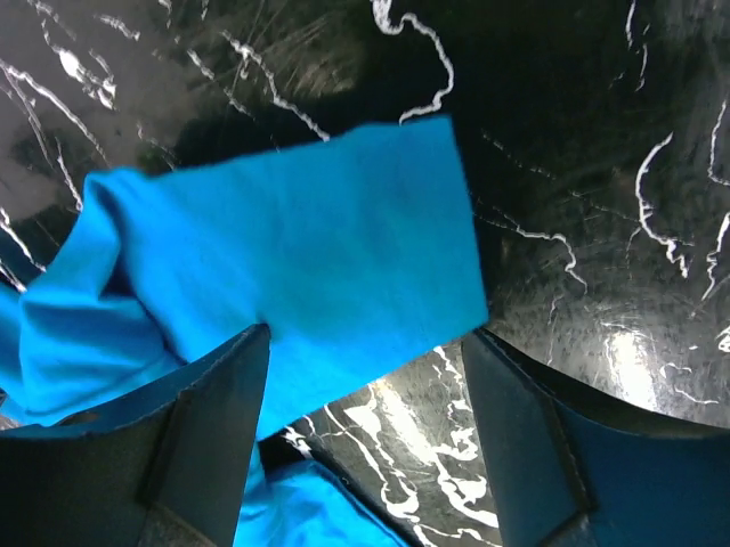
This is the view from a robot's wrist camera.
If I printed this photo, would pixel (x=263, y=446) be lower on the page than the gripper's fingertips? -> Yes.
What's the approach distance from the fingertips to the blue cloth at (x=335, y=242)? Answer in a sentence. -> Projected onto the approach axis, the distance from the fingertips to the blue cloth at (x=335, y=242) comes to 0.4 in.
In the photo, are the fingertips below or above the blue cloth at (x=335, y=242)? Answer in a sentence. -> In the photo, the fingertips are below the blue cloth at (x=335, y=242).
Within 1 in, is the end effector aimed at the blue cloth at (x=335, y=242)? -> No
